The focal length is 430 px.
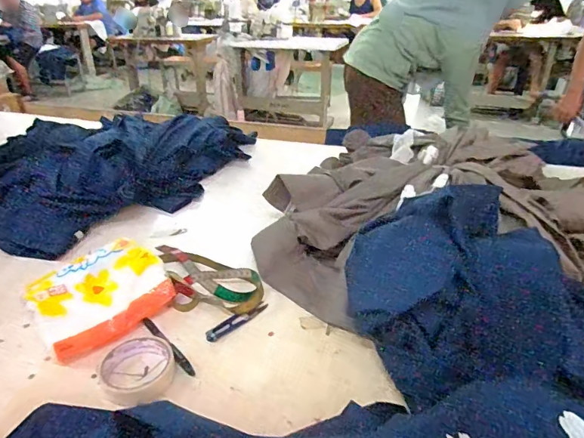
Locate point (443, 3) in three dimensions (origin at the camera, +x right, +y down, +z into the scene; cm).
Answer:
(53.9, -77.2, 155.2)

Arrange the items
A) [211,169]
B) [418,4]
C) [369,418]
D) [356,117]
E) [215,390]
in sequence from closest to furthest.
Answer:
1. [369,418]
2. [215,390]
3. [211,169]
4. [418,4]
5. [356,117]

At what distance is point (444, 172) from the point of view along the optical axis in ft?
2.39

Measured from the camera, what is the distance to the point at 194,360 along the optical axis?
542mm

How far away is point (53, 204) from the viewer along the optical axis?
32.66 inches

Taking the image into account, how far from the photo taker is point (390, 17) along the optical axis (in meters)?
1.61

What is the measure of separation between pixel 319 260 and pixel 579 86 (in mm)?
1579

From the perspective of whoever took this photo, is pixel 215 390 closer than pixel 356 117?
Yes

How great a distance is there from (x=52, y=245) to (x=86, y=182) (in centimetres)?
14.1

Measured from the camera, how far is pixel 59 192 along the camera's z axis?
835mm

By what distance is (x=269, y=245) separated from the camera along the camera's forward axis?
0.72 meters

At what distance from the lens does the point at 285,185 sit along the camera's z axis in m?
0.78

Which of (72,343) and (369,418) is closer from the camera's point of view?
(369,418)

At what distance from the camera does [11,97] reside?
1842 mm

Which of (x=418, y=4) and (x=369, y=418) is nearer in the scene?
(x=369, y=418)

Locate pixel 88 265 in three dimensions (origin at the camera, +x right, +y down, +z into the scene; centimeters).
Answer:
(-26.6, 6.1, 54.5)

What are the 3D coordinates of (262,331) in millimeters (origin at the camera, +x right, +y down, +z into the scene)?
(-42, 157, 594)

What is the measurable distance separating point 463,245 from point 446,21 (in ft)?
4.31

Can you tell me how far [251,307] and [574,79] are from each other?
1.69 meters

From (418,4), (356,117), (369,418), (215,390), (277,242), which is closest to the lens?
(369,418)

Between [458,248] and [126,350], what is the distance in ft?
1.47

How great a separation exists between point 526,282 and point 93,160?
0.81 m

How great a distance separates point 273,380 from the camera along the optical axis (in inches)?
20.79
